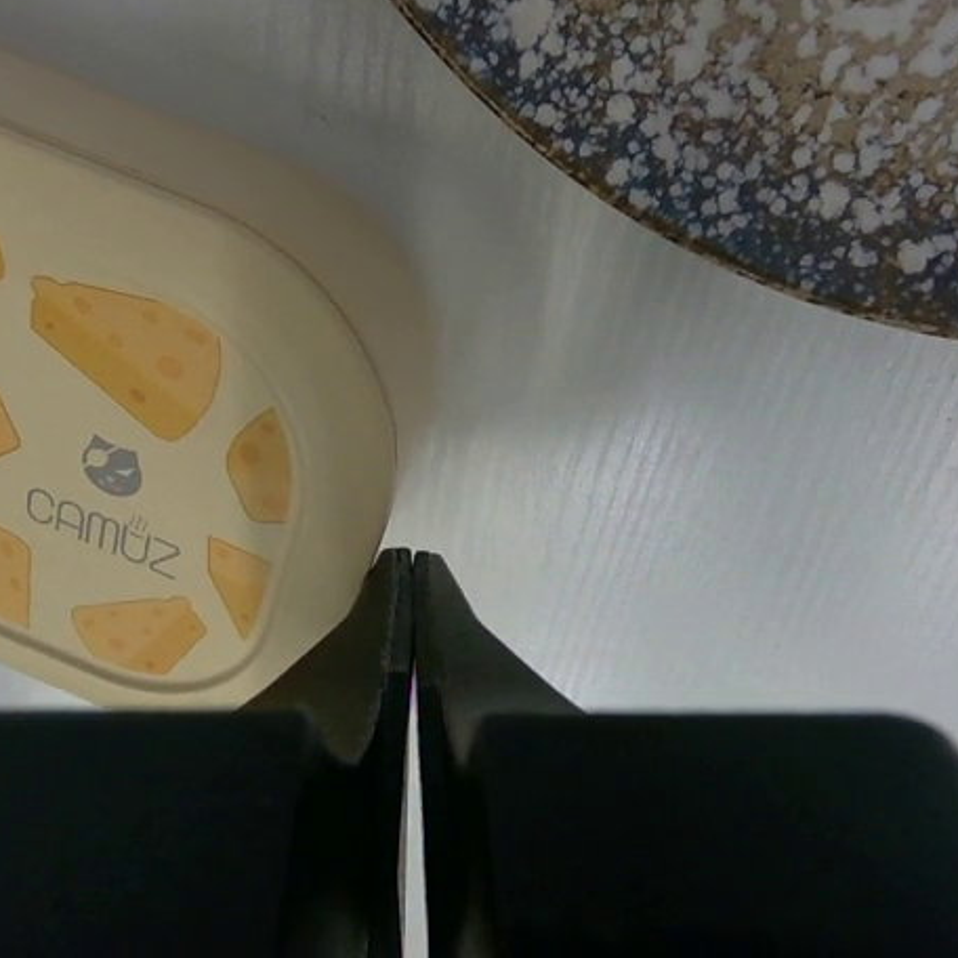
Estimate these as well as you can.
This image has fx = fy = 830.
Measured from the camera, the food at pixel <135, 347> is 11.8 centimeters away.
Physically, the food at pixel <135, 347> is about 2.6 centimeters in length.
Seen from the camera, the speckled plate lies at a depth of 11.9 centimeters.
